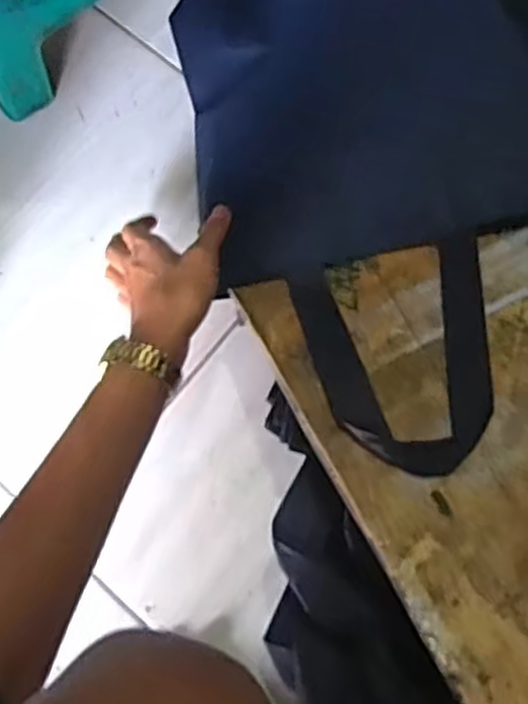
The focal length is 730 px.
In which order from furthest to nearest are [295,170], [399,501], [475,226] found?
1. [295,170]
2. [475,226]
3. [399,501]

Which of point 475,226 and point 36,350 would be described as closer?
point 475,226

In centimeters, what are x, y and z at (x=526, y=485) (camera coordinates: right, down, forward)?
(16.0, 7.8, 47.1)

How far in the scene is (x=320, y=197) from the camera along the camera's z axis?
0.600m

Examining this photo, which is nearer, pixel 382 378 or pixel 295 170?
pixel 382 378

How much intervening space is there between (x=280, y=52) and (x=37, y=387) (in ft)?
1.297

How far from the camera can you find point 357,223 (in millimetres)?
583

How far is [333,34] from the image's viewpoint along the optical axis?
65.6 centimetres

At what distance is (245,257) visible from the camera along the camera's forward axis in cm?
58.9

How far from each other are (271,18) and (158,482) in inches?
17.92

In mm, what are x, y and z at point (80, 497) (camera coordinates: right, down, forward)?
(-112, 85, 460)

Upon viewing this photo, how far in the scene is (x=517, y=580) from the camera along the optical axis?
454 millimetres

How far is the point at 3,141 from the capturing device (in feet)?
2.272

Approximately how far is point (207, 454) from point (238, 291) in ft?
0.547

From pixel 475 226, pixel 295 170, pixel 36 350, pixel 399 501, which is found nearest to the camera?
pixel 399 501

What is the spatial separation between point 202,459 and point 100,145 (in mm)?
319

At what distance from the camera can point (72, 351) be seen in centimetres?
69.2

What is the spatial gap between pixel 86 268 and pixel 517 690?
47.9cm

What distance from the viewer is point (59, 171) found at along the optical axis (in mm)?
695

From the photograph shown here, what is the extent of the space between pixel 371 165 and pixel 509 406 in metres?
0.228

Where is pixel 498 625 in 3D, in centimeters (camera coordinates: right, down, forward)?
(13.1, 15.0, 44.7)

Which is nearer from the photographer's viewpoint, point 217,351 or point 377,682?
point 377,682

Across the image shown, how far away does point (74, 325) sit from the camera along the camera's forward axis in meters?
0.692
